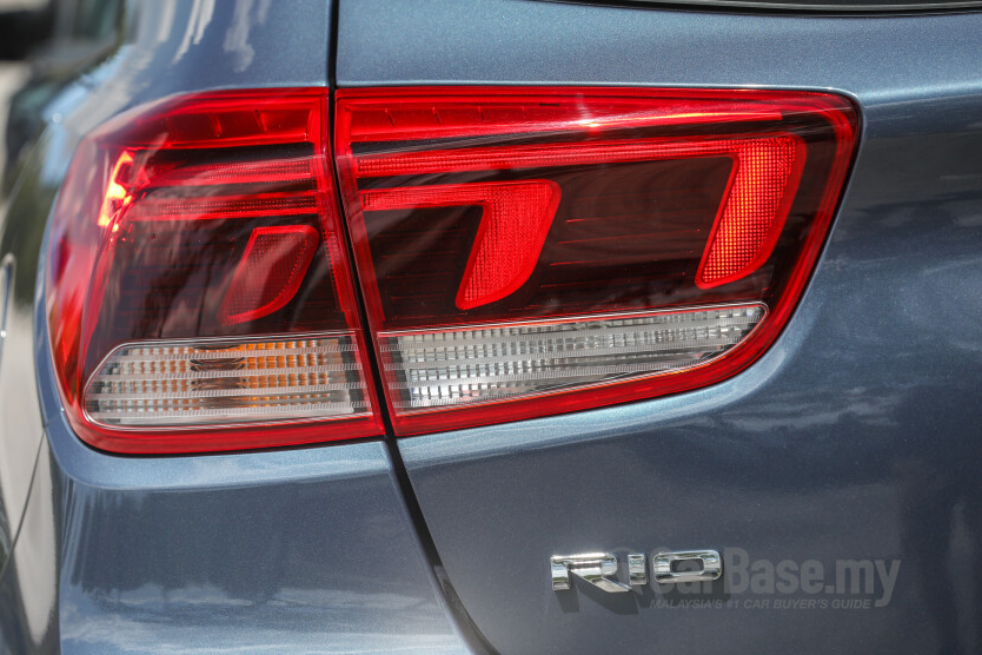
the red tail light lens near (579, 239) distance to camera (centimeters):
83.5
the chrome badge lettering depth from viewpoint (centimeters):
84.5
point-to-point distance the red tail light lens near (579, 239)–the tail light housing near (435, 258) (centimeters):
7.5
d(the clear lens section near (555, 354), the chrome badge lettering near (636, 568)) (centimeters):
11.9
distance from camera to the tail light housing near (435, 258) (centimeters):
83.9
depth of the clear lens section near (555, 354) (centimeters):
84.8
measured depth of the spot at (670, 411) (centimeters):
83.7
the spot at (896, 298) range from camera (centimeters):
82.2
